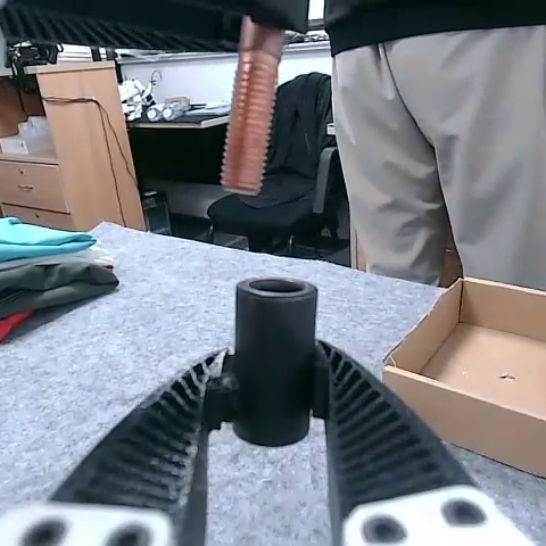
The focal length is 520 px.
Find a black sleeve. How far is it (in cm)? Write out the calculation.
Location: (275, 341)
Endpoints: (267, 446), (275, 278)
Size in the image = sqrt((275 - 267)^2 + (446 - 278)^2) = 168 px
Actual size ≈ 3.9 cm
Depth = focal length * actual size / size in the image = 520 * 3.9 / 168 = 12.1 cm
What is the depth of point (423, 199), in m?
0.690
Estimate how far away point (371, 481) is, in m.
0.086
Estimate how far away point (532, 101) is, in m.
0.565
